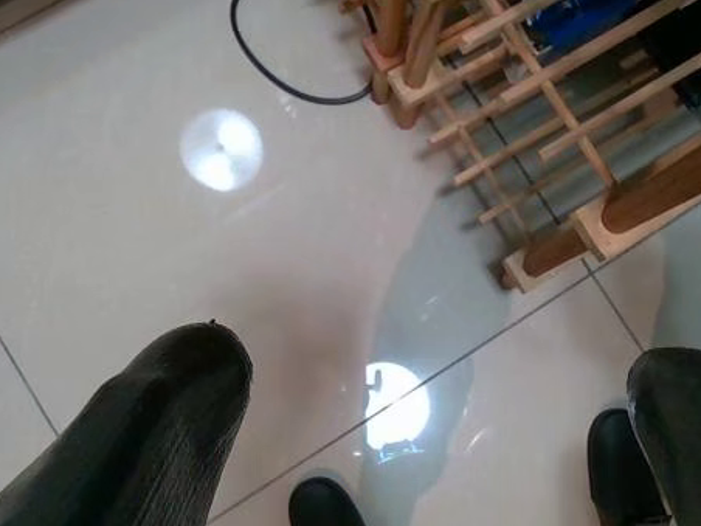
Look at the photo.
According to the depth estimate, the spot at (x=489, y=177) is 27 inches from the camera.
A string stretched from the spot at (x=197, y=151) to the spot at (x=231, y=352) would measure 25 inches.
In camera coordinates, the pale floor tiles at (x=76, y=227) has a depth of 27 inches.
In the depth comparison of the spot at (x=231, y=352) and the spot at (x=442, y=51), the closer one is the spot at (x=231, y=352).
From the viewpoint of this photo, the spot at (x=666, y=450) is 3 inches away.
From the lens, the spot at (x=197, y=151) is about 27 inches away.
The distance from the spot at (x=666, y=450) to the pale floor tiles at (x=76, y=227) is 27 inches.
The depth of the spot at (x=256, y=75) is 28 inches.
